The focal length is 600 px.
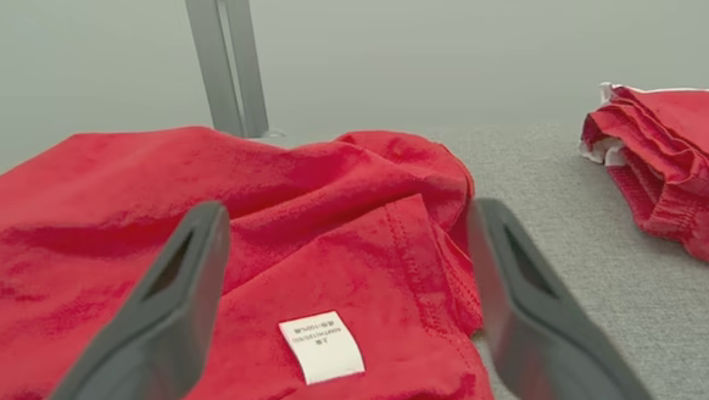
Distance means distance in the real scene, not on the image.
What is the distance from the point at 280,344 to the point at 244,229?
0.053 metres

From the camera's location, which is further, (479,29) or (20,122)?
(20,122)

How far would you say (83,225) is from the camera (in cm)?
26.7

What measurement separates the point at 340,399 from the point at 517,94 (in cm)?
63.7

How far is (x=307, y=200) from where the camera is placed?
0.265 metres

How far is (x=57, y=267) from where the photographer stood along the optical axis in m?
0.272

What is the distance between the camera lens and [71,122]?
2.685ft

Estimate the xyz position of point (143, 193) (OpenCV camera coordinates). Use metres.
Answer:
(-0.096, -0.003, 0.267)

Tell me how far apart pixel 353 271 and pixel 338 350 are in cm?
4.0

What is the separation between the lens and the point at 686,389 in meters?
0.251

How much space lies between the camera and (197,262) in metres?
0.092

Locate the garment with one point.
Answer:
[96,307]

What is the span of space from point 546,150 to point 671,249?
13.2cm

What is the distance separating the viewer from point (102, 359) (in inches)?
2.91

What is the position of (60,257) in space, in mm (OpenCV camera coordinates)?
(-137, 27, 273)

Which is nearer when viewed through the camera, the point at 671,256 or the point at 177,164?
the point at 177,164

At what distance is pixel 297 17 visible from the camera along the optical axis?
2.427 feet

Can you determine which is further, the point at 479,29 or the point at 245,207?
the point at 479,29
